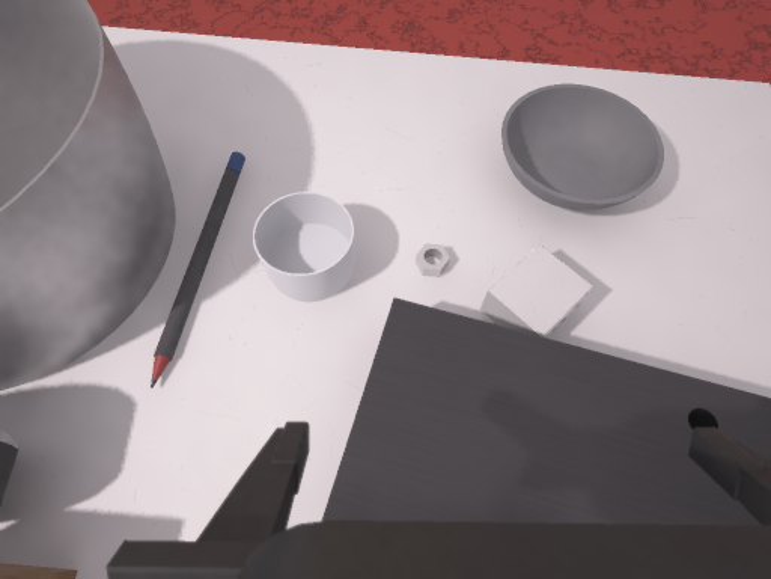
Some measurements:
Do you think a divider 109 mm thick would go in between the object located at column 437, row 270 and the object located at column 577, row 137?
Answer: No
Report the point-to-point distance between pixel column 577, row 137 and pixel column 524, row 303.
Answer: 139 mm
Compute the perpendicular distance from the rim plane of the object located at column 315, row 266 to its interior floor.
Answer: 26 mm
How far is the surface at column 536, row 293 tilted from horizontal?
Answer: 0°
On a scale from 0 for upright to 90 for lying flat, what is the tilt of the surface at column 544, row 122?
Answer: 42°
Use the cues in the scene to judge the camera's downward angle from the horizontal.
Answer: 63°
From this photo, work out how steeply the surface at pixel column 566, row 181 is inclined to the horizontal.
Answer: 0°
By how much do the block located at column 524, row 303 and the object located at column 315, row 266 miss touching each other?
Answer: 71 mm
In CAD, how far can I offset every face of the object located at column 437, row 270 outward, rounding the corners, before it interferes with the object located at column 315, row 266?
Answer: 34 mm
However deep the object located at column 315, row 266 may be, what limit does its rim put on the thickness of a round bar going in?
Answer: 49 mm
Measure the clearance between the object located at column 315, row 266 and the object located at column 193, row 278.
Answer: 32 mm
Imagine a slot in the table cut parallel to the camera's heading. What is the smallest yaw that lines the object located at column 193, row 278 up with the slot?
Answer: 8°
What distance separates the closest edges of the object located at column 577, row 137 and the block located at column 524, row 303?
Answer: 29 mm
